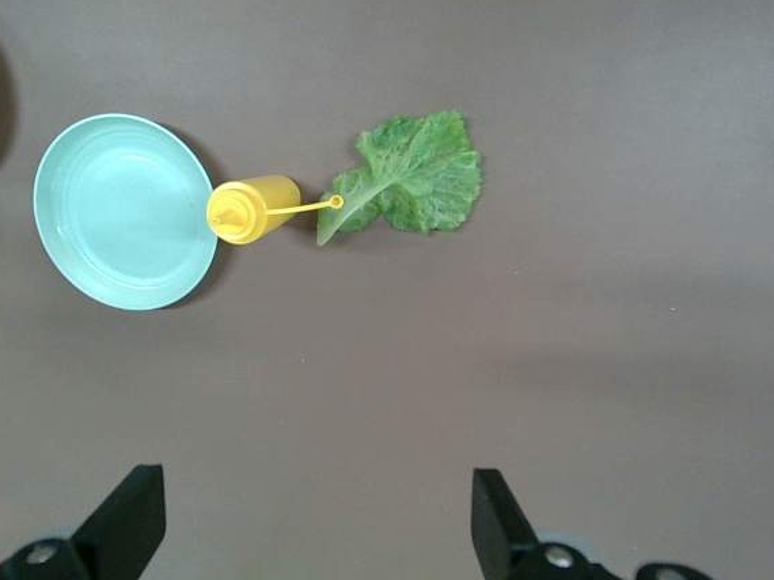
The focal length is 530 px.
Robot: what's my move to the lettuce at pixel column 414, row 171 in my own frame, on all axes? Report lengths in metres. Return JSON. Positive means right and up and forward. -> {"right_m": 0.07, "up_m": 0.13, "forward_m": 0.34}
